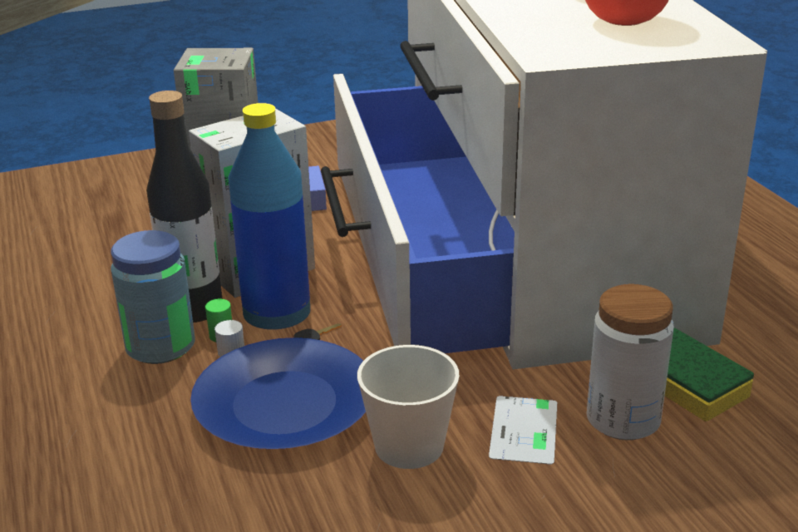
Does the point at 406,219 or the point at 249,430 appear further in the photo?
the point at 406,219

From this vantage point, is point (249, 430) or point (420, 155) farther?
point (420, 155)

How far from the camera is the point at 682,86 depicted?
882 millimetres

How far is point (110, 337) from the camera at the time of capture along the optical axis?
105.5cm

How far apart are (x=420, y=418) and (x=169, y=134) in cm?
36.6

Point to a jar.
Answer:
(629, 362)

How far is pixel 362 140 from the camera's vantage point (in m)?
1.123

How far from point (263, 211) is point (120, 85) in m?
3.531

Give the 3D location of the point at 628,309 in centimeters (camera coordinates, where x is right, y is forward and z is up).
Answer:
(18.4, 85.5, -3.5)

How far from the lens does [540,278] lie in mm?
952

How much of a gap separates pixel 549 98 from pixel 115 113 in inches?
135.07

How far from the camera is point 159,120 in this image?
3.226 ft

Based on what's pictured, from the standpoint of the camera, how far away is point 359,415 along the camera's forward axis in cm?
91.3

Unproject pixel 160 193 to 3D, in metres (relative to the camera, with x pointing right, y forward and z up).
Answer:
(-0.226, 1.007, 0.069)

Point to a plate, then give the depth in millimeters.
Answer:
(279, 393), 964 millimeters

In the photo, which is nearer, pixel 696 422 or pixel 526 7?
pixel 696 422

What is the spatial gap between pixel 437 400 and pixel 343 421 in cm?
11.2

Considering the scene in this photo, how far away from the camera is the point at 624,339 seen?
2.793 feet

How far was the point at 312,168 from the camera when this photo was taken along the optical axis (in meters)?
1.325
